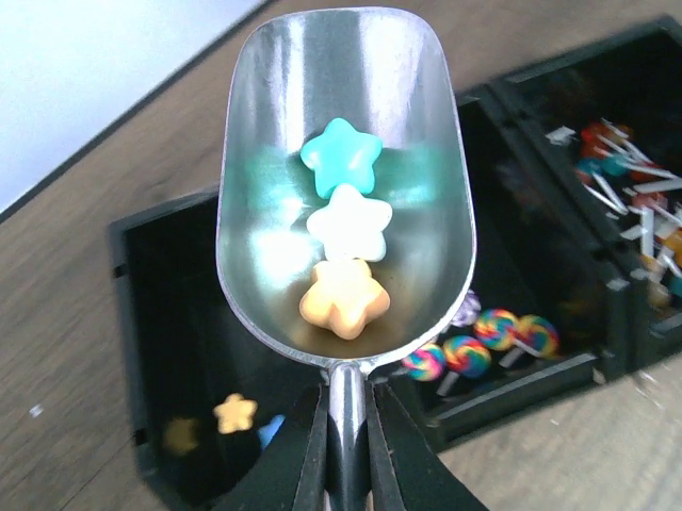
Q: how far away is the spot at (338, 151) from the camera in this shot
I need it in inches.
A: 5 inches
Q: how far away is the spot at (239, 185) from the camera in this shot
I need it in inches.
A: 4 inches
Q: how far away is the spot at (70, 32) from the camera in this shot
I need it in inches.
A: 13 inches
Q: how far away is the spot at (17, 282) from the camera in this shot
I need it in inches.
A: 13 inches
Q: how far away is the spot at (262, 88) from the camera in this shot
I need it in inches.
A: 5 inches
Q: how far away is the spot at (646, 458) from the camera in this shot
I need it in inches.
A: 9 inches
